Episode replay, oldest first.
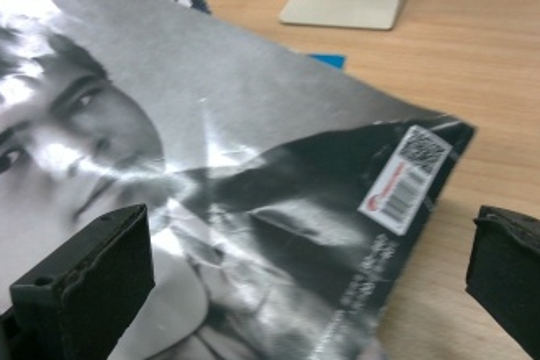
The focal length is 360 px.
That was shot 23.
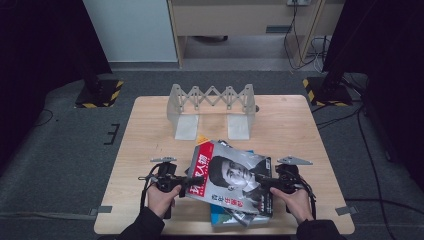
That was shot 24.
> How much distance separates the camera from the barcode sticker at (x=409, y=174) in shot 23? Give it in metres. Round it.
0.11 m
